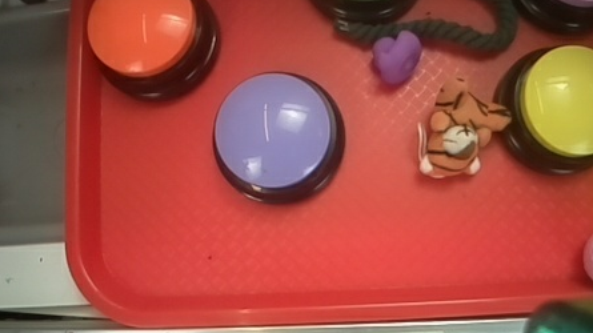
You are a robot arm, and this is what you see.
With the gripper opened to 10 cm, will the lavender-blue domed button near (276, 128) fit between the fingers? Yep
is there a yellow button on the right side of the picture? yes, there is
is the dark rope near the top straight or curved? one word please curved
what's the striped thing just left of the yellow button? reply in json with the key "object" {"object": "toy tiger"}
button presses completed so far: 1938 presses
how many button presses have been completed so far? 1938 presses
